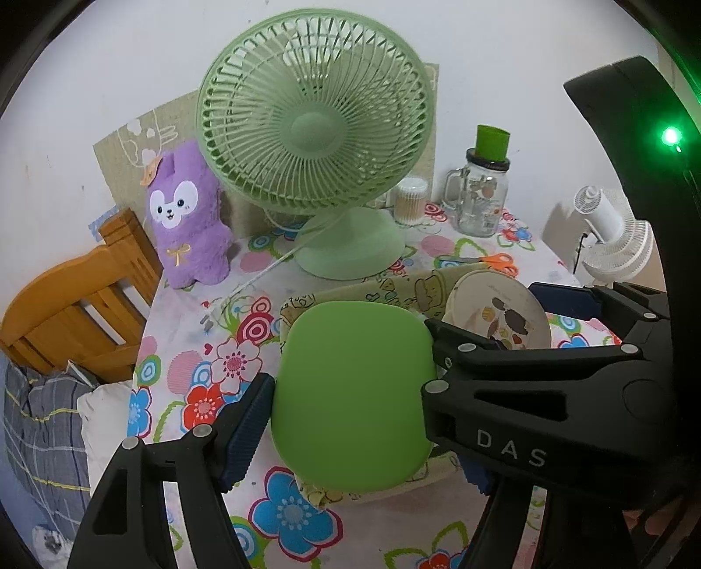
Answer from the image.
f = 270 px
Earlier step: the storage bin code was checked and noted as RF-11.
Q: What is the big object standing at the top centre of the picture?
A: A light green fan
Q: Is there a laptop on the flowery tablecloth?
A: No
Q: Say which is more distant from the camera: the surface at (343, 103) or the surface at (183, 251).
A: the surface at (183, 251)
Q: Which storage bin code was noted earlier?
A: RF-11
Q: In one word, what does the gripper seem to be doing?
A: Grasping
